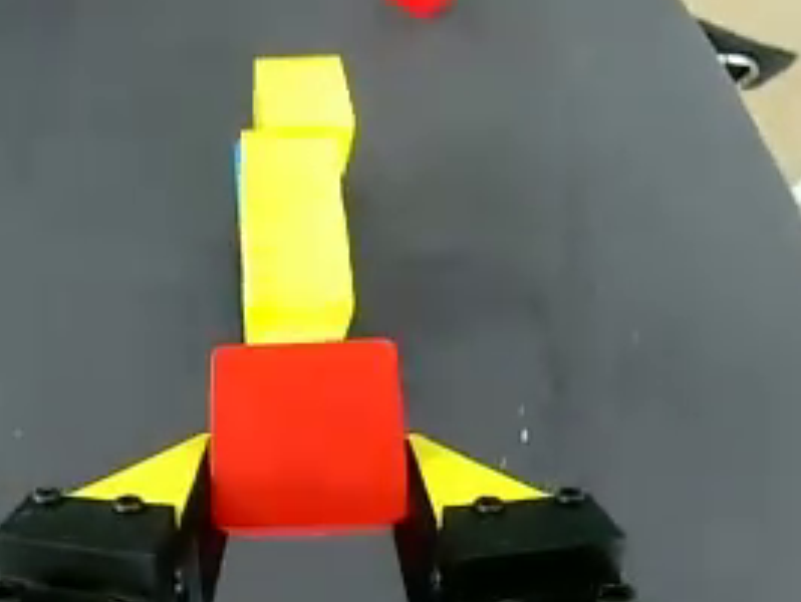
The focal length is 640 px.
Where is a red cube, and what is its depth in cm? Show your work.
Position in the image: (308, 428)
Endpoints: (212, 436), (405, 436)
Apparent size = 405 - 212 = 193 px
True size ≈ 3.3 cm
Depth = focal length · true size / apparent size = 640 · 3.3 / 193 = 10.9 cm
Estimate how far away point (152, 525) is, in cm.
7.9
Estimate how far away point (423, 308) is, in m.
0.266
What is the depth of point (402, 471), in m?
0.101
